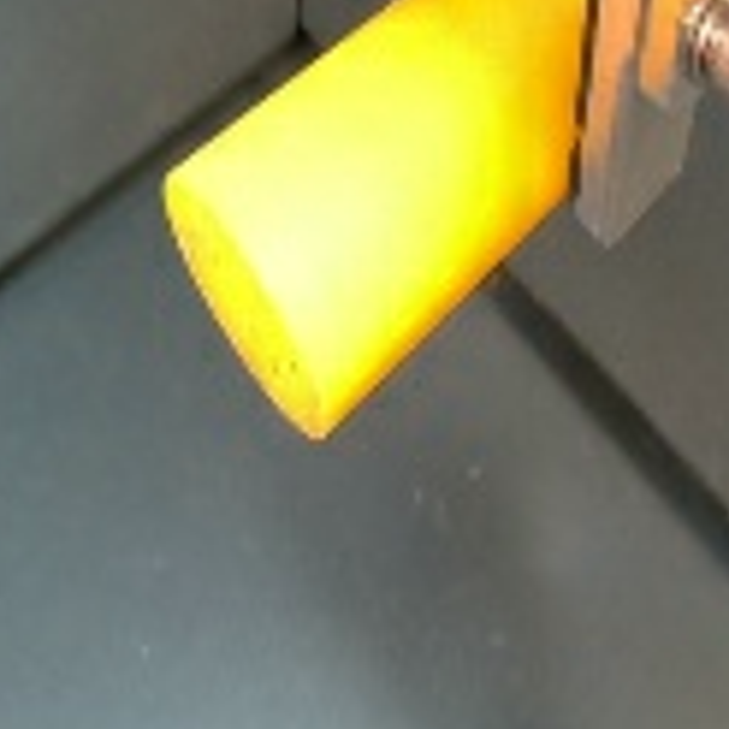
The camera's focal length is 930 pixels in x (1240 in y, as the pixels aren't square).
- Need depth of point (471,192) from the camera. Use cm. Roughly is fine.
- 12 centimetres
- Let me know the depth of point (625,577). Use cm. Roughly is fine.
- 25 centimetres
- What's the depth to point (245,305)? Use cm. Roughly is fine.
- 12 centimetres
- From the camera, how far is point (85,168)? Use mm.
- 300 millimetres
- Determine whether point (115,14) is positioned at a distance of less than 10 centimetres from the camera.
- Nope
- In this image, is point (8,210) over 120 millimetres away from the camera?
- Yep
